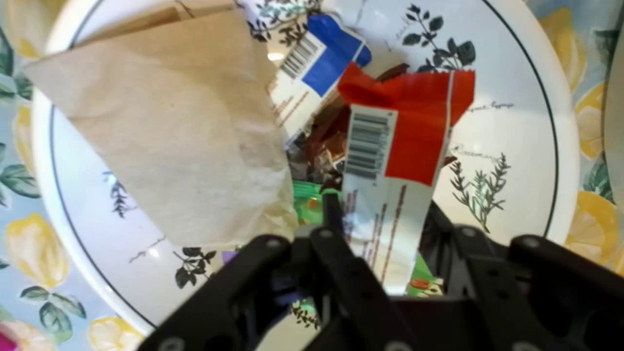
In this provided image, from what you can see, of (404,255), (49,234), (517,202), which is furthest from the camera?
(49,234)

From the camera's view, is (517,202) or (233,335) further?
(517,202)

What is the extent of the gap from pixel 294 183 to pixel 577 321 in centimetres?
18.7

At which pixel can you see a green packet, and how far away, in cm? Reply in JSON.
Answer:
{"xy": [308, 203], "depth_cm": 26.6}

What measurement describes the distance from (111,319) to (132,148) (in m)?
0.24

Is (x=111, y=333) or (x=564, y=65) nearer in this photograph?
(x=564, y=65)

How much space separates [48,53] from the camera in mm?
194

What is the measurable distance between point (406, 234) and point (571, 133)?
11.3cm

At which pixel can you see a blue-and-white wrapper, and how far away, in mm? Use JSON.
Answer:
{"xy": [312, 63], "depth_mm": 225}

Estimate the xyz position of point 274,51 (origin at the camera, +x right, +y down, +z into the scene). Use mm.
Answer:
(-26, -82, 236)

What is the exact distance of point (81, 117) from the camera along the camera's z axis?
0.22 metres

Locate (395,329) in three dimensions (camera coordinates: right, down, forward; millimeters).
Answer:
(17, 32, 74)

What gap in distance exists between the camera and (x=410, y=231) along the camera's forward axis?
15.1 centimetres

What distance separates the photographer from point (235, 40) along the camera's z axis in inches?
8.32

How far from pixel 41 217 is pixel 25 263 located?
66 millimetres

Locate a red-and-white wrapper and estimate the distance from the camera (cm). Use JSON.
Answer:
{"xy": [389, 141], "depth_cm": 14.1}

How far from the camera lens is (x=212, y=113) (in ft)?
0.73

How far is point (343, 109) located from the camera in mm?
233

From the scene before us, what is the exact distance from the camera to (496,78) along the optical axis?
0.663 feet

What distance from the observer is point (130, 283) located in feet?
0.92
